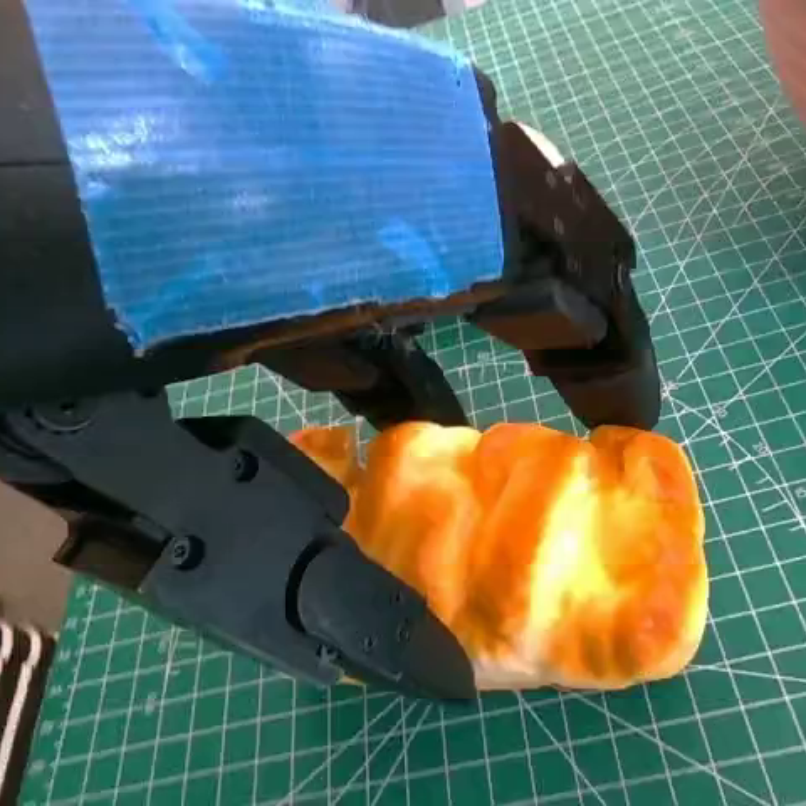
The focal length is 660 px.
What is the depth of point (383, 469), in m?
0.143
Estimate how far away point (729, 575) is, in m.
0.159
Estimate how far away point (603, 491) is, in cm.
13.7
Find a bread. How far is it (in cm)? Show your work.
Location: (551, 544)
Edge pixels: (499, 426), (502, 688)
Size in pixels = √((502 - 499)² + (688 - 426)²) = 262 px
Physical size ≈ 5.4 cm
Depth = focal length × physical size / size in pixels = 660 × 5.4 / 262 = 13.6 cm
